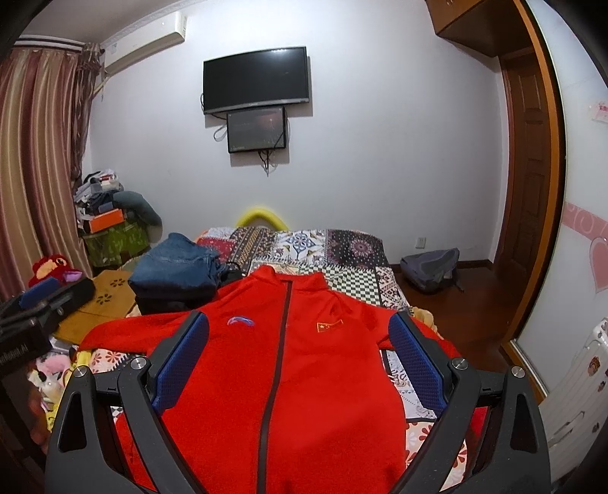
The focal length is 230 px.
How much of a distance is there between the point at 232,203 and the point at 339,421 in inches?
62.82

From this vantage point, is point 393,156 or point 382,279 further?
point 393,156

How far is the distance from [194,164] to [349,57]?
135.4 centimetres

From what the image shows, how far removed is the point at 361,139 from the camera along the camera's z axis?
1.411 metres

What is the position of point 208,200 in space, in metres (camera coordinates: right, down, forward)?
(-0.654, -0.376, 1.626)

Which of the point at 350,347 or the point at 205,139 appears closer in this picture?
the point at 350,347

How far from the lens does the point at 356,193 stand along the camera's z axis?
61.72 inches

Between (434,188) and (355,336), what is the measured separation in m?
1.576

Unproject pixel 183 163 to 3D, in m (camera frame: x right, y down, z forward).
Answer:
(-0.843, -0.658, 1.512)

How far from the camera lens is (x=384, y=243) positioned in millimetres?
1706

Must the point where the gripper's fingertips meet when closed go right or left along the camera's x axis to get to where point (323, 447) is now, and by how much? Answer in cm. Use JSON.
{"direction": "right", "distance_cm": 2.8}

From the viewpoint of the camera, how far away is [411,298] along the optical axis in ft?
4.742

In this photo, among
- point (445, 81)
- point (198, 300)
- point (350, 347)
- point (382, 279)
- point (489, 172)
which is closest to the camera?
point (350, 347)

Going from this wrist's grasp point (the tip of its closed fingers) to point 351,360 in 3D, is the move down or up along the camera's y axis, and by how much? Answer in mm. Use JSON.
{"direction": "down", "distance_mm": 139}

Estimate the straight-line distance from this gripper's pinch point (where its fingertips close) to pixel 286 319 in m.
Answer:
0.412

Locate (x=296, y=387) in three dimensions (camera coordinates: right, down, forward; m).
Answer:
(-0.001, 0.199, 0.304)

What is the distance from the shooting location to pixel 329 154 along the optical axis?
1.469 metres

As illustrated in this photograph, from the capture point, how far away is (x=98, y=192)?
124.9 cm

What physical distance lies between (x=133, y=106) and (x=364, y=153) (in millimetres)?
1897

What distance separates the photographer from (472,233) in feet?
5.331

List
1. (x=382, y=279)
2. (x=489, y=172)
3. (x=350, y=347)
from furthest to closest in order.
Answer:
(x=489, y=172) > (x=382, y=279) > (x=350, y=347)

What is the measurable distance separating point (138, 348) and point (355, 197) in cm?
152.4

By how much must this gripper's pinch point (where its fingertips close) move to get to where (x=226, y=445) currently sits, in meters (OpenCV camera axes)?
(-0.086, 0.199, 0.074)

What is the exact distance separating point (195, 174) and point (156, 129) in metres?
0.538

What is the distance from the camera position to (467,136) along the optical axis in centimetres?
131.2

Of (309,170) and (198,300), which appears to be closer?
(198,300)

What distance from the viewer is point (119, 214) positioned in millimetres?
1277
